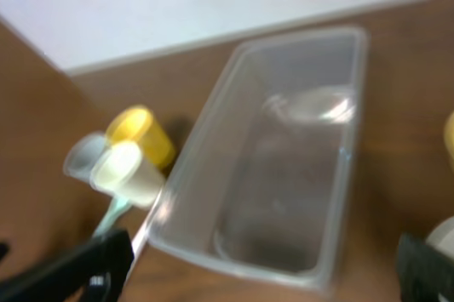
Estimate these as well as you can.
Question: For a two-finger grasp, how wide is the container located at (246,220)? I need it in m.
Answer: It measures about 0.202 meters.

Question: How much distance separates the camera from the container located at (246,220)? I need it in m.
Answer: 0.355 meters from the camera.

